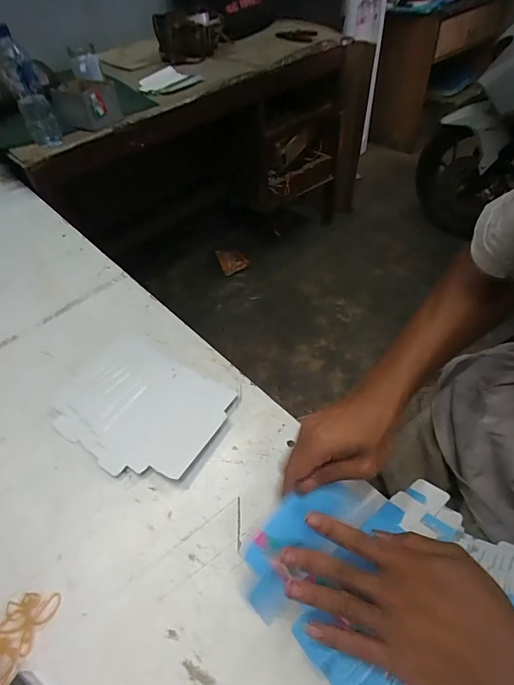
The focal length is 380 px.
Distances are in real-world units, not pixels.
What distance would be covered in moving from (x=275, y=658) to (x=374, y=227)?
169.8 centimetres

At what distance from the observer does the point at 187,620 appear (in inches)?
13.98

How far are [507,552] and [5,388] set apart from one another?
0.626 m

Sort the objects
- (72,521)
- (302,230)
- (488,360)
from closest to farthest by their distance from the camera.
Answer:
(72,521) → (488,360) → (302,230)

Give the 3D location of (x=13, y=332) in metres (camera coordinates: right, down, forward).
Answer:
(-0.397, -0.018, 0.609)

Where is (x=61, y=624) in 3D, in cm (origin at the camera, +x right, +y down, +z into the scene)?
(-18.3, 26.3, 35.7)

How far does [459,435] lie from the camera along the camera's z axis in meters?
0.448

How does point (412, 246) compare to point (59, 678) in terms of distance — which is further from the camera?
point (412, 246)

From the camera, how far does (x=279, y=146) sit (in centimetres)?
132.7

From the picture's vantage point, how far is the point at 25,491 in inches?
17.37

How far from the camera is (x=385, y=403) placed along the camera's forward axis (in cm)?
36.0

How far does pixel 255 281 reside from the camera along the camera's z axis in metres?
1.609

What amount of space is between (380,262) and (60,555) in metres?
1.596

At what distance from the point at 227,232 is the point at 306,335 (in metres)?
0.539

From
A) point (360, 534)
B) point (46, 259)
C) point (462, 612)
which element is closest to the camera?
point (462, 612)

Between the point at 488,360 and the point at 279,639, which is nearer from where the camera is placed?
the point at 279,639

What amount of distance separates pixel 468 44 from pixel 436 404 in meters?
2.150

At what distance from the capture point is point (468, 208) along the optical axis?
1.468m

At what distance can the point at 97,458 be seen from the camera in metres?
0.457

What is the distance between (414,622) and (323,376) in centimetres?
100.2

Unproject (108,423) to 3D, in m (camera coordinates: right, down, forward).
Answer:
(-0.190, 0.103, 0.485)

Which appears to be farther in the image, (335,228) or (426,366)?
(335,228)

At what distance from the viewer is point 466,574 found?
29.6 cm
